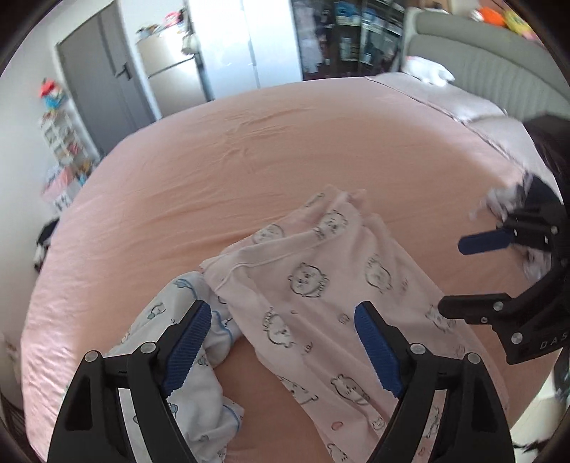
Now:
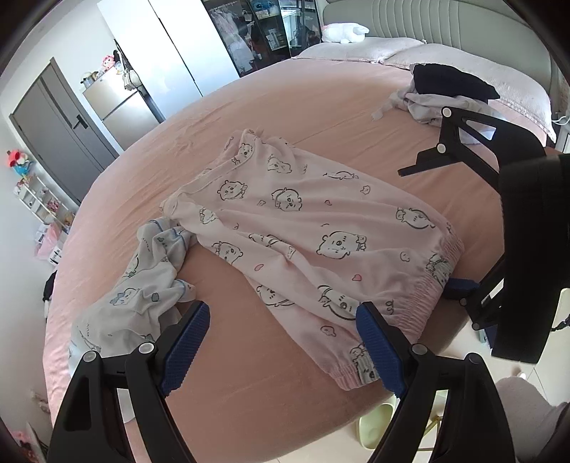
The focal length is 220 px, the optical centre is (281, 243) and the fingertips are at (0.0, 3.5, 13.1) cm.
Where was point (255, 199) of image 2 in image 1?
[337, 309]
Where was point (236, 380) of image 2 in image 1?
out of view
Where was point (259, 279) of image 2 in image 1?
[334, 439]
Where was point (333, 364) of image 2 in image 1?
out of view
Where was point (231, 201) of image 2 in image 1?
[305, 301]
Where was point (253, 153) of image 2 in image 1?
[345, 233]
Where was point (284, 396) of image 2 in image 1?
out of view
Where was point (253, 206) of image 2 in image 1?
[333, 321]
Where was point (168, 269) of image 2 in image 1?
[213, 387]
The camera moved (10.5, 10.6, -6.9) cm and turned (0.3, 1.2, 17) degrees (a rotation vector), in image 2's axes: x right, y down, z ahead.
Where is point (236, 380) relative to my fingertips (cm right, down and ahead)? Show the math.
Same point in image 1: out of view, so can't triangulate
Estimated depth ≈ 17.3 cm
Right of the camera ≈ -4.2 cm
Down from the camera ≈ 12.7 cm
From the fingertips = (right, down, depth) - fingertips = (-4.2, 12.7, 17.3) - (0.0, 3.5, 13.1) = (-4.2, 9.2, 4.2) cm
Is that point where the fingertips would close? no
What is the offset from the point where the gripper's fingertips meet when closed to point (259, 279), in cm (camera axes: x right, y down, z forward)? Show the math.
Same point in image 1: (334, 439)
Lens distortion: too large to triangulate
Estimated depth ≈ 20.0 cm
Right of the camera = (x - centre x) * depth / focal length = (259 - 281) * 20.0 / 220 = -2.0 cm
Down from the camera = (y - centre y) * depth / focal length = (279 - 243) * 20.0 / 220 = 3.3 cm
From the fingertips = (right, down, depth) - fingertips = (-2.0, 3.3, 20.0) - (0.0, 3.5, 13.1) = (-2.0, -0.2, 6.9) cm
Is that point where the fingertips would close? no
